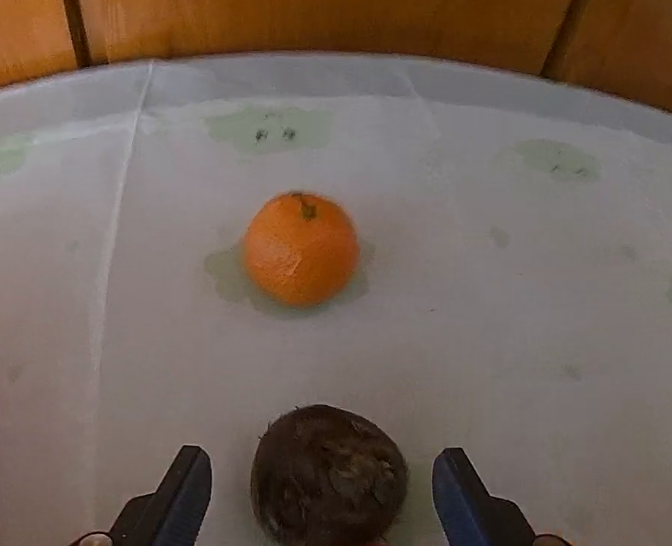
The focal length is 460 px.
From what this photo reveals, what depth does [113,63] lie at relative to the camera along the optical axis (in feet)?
0.93

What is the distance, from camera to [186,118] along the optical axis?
230 mm

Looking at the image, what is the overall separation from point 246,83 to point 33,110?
13.6cm

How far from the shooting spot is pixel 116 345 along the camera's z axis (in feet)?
0.48

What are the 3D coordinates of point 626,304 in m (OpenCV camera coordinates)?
(0.146, 0.011, 0.196)

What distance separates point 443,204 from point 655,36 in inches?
13.78

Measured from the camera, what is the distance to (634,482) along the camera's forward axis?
14.0cm

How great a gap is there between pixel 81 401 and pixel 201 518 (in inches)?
2.57

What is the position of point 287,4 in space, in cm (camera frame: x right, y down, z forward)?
(-3.2, -19.1, 28.3)

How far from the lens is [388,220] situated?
202mm

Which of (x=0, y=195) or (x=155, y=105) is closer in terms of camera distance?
(x=0, y=195)

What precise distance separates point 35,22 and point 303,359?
0.30m

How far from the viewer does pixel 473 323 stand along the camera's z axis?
0.574 ft

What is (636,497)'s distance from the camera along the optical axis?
136 mm

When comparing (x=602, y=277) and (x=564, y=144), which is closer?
(x=602, y=277)

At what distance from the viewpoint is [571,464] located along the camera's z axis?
0.14 metres

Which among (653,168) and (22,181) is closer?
(22,181)

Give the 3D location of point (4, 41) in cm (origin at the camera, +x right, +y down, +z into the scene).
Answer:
(-23.2, -17.8, 23.5)

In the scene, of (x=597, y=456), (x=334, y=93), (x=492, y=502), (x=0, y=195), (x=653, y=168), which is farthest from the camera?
(x=653, y=168)

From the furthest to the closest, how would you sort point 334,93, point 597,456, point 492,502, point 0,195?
point 334,93
point 0,195
point 597,456
point 492,502

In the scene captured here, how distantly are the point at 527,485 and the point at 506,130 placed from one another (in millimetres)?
214

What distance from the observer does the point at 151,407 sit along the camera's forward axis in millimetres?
136

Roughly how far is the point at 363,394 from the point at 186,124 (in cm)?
16.9
